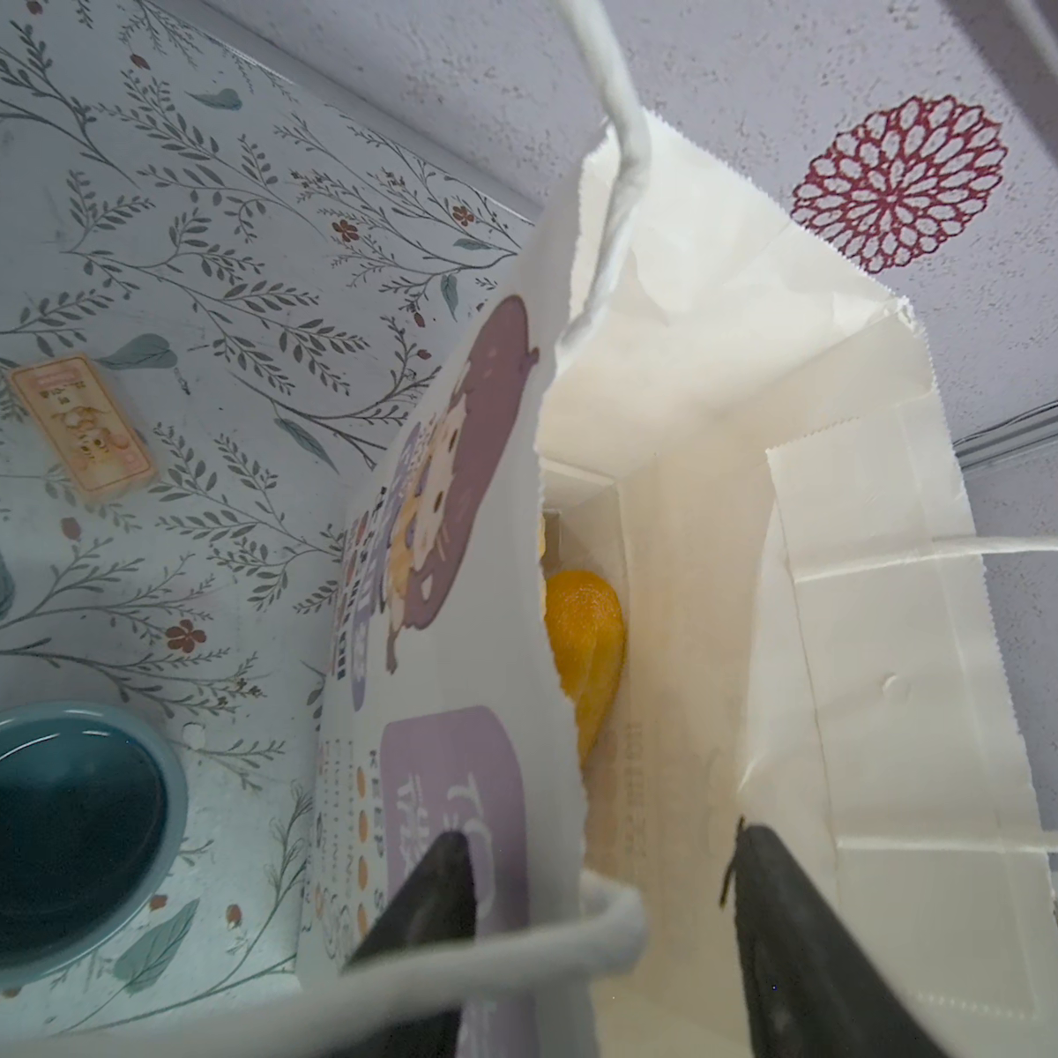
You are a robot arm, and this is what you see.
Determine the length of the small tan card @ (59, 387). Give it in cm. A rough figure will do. 6cm.
